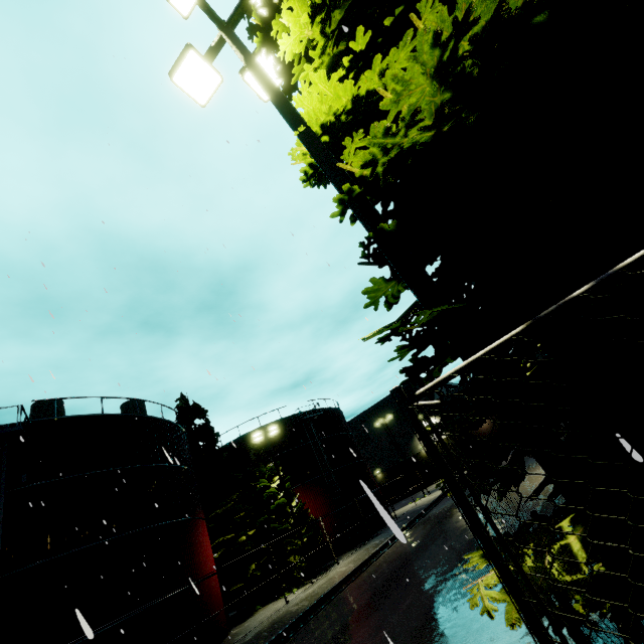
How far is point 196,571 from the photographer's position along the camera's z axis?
17359 mm

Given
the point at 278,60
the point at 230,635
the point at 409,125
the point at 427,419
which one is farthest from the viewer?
the point at 230,635

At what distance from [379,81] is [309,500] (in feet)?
99.5

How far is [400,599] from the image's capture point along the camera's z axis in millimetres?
10039

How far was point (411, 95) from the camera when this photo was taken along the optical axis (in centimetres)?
245

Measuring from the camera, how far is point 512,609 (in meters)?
2.16

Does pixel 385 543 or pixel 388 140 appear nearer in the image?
pixel 388 140

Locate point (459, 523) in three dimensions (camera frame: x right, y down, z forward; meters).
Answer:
(6.84, 10.05, 16.05)

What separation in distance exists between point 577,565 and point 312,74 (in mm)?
5724

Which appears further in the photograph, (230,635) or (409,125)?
(230,635)

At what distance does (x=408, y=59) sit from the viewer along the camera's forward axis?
229 cm

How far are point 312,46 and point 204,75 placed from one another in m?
2.20

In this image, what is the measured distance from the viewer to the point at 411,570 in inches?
494

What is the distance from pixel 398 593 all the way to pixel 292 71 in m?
14.5

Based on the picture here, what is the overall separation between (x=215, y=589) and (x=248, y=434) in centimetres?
1303

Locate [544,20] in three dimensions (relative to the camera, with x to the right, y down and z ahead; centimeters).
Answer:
(167, -226, 242)

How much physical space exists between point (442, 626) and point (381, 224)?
9.06m

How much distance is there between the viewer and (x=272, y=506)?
2341 cm

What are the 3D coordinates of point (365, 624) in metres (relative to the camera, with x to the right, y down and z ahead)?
(1.29, 8.93, 9.51)

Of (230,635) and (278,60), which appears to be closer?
(278,60)

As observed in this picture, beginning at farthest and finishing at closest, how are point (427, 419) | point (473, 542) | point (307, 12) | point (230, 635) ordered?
point (230, 635) > point (473, 542) > point (307, 12) > point (427, 419)

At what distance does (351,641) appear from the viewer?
29.0 ft

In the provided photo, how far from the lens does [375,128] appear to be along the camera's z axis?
2453 millimetres
